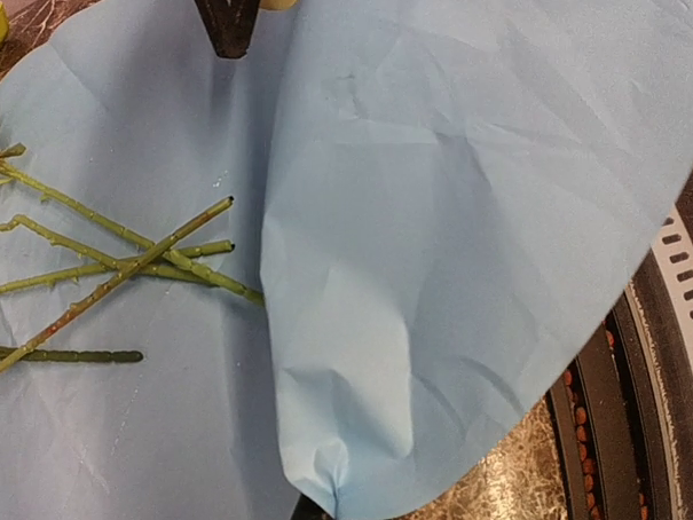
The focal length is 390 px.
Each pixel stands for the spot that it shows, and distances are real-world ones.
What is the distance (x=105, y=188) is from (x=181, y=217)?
6.2 cm

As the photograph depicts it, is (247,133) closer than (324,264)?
No

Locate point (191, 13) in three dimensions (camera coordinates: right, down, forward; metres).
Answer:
(-0.130, -0.213, 0.273)

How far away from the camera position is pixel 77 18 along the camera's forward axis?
12.01 inches

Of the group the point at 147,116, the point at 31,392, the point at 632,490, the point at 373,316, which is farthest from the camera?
the point at 147,116

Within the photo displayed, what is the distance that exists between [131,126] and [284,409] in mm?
226

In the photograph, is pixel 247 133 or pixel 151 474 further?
pixel 247 133

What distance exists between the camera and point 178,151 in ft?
0.676

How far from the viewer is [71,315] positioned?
0.168m

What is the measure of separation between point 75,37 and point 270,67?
252 millimetres

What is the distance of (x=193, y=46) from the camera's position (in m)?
0.250

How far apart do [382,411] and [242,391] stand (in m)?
0.104

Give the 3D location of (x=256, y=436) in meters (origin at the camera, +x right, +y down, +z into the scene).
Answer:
(-0.036, 0.072, 0.146)

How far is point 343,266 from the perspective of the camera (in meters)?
0.076

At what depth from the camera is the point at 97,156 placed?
211 mm

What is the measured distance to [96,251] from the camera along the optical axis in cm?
18.2

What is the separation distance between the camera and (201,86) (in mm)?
228

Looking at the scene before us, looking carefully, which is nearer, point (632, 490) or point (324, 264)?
point (324, 264)

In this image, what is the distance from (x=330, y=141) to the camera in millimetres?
78

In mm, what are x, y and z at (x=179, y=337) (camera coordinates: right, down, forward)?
(-75, 35, 163)

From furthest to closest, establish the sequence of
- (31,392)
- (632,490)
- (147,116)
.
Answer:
(147,116) → (31,392) → (632,490)

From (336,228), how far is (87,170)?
213 millimetres

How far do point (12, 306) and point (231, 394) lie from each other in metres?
0.152
